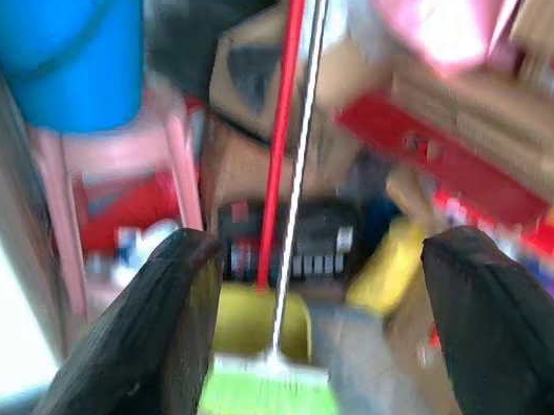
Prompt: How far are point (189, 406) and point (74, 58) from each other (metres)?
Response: Looks like 0.664 metres.

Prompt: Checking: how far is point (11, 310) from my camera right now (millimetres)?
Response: Maybe 635 millimetres.

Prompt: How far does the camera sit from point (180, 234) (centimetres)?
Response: Roughly 9.4 centimetres.

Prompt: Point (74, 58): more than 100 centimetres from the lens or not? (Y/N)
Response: N

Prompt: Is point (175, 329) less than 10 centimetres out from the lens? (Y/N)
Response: Y

